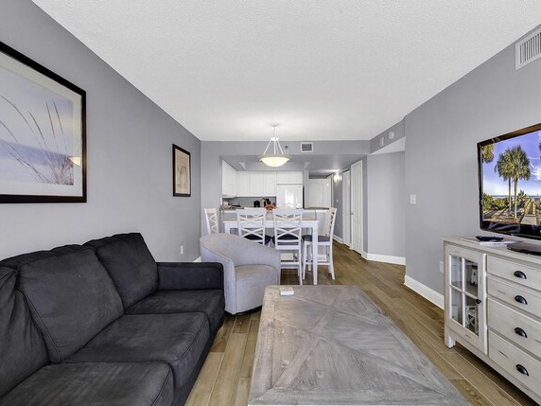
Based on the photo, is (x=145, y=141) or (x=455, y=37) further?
(x=145, y=141)

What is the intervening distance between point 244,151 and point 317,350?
4687 millimetres

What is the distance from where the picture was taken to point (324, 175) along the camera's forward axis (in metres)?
9.66

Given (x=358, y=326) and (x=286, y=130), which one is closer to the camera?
(x=358, y=326)

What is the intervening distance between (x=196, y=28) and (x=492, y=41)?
2.23m

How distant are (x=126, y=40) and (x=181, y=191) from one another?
2.55 metres

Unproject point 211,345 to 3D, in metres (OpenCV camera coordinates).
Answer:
(-0.47, 1.13, 2.29)

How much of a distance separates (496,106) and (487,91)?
19cm

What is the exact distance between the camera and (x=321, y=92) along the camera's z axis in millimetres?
3211

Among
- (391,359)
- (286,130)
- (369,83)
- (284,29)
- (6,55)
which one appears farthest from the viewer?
(286,130)

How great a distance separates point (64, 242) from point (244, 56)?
198 centimetres

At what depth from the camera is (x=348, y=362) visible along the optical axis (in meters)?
1.23

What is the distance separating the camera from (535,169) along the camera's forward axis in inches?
69.4

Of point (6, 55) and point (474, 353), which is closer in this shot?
point (6, 55)

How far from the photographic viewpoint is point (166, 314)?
190cm

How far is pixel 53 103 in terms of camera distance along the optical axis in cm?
188

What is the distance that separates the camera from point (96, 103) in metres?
2.39

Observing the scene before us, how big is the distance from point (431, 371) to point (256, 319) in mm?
2028

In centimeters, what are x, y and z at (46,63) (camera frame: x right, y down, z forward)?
(-145, -90, 187)

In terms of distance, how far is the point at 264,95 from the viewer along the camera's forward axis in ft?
10.8

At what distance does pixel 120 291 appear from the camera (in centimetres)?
197

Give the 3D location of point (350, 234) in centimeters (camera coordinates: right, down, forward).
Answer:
(200, 78, 722)

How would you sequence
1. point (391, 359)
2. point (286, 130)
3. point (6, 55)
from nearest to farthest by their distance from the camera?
point (391, 359) → point (6, 55) → point (286, 130)
